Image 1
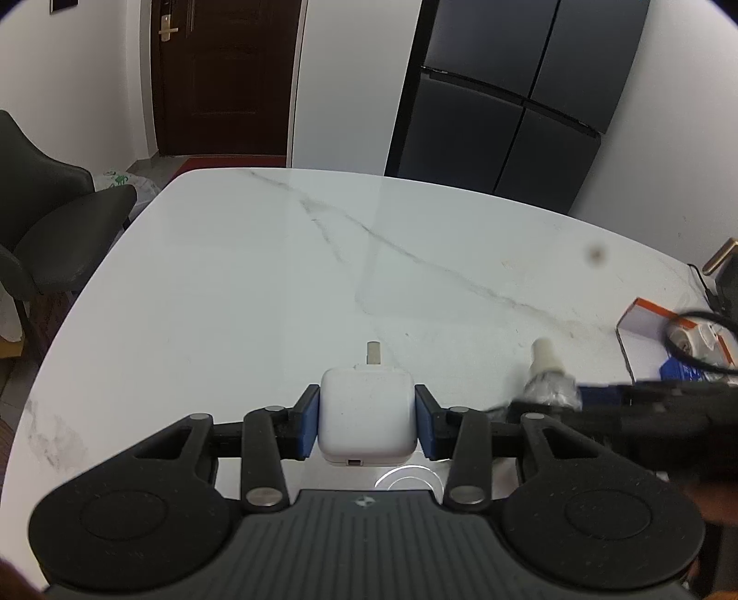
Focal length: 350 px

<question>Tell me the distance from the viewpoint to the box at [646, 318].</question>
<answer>12.9 inches</answer>
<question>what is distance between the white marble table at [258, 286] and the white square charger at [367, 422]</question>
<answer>7.9 inches</answer>
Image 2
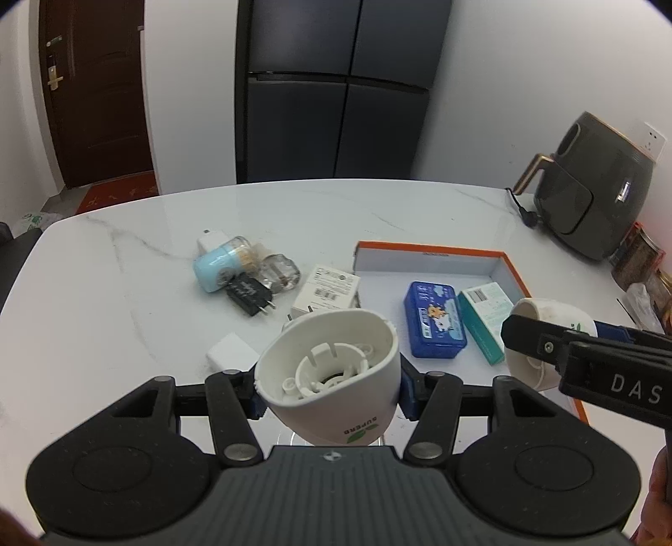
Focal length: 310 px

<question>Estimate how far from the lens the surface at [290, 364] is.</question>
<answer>4.7 inches</answer>
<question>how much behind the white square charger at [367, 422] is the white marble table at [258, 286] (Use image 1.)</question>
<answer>6.4 inches</answer>
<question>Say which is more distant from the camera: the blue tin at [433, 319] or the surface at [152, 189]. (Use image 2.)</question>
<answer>The surface at [152, 189]</answer>
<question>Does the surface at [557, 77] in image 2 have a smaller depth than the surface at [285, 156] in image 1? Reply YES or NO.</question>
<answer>YES</answer>
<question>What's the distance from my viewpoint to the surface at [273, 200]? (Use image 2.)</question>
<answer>20.1 inches</answer>
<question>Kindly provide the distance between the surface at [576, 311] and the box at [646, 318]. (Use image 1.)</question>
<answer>4.2 inches</answer>
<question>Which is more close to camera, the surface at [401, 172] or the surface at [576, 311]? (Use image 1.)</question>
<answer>The surface at [576, 311]</answer>
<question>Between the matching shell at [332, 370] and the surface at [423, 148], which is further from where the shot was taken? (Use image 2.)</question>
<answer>The surface at [423, 148]</answer>
